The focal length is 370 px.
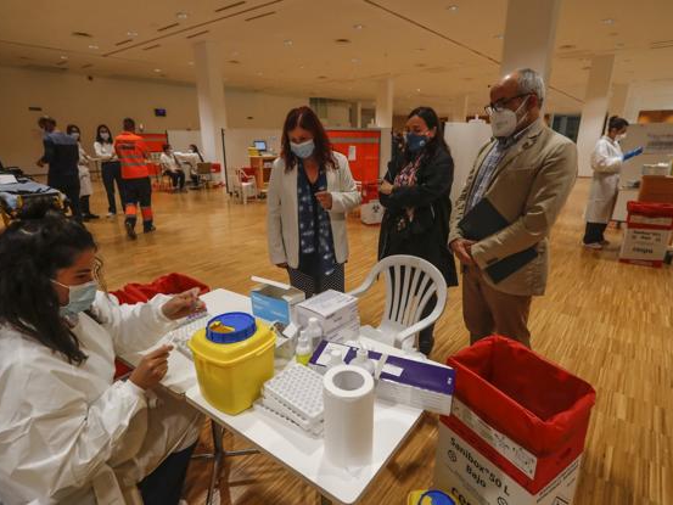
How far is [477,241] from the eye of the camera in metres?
1.70

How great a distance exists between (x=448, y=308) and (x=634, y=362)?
129cm

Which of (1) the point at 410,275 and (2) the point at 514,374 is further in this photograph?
(1) the point at 410,275

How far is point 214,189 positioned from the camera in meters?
9.99

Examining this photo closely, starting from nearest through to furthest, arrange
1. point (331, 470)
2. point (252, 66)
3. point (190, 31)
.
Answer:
point (331, 470), point (190, 31), point (252, 66)

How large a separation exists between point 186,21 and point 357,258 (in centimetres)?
519

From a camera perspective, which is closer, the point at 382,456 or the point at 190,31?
the point at 382,456

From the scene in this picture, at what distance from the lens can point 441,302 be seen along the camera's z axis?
5.34 feet

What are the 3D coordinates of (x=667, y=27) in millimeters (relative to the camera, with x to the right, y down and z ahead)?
(5509, -3747, 6251)

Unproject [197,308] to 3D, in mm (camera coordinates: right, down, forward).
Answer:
(-527, 212, 1405)

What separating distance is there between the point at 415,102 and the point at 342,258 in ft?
61.4

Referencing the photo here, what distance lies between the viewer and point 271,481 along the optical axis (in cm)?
162

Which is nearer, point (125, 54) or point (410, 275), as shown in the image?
point (410, 275)

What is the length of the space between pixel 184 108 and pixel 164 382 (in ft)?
49.9

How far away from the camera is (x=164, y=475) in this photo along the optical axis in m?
1.21

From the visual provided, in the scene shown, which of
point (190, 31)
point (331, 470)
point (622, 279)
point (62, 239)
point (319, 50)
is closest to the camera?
point (331, 470)

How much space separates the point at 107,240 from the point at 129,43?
499 centimetres

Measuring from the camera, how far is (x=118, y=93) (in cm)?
1229

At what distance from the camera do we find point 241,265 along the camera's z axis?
4.26 m

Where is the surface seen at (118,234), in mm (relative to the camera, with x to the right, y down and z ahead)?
(-3273, -275, 5549)

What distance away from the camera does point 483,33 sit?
6.79 meters

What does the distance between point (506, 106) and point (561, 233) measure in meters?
4.97

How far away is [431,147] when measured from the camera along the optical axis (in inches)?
77.8
